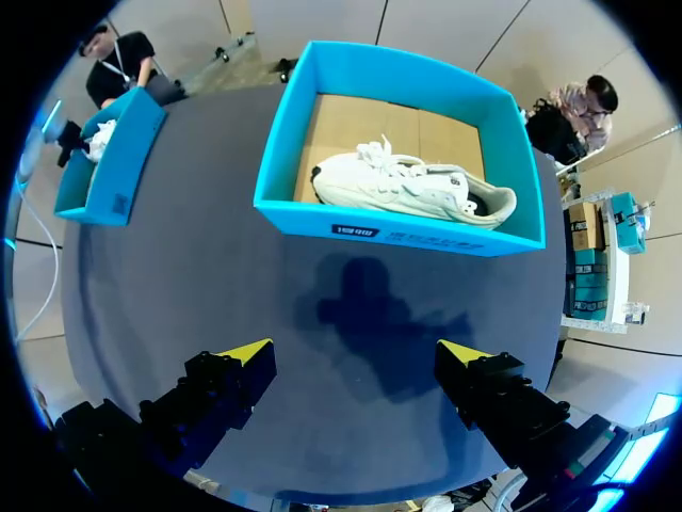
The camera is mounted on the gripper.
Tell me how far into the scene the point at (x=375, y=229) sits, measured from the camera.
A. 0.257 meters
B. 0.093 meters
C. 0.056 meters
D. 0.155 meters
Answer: A
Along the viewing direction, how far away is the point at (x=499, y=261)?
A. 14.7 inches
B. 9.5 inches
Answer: A
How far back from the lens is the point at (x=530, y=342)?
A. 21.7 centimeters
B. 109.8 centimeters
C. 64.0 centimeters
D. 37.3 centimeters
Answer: D
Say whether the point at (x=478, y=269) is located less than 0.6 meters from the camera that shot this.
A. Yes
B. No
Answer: A
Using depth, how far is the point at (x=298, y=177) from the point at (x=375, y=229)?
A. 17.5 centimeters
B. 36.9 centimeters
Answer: A
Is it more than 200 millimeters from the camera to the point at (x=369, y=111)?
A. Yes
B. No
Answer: A
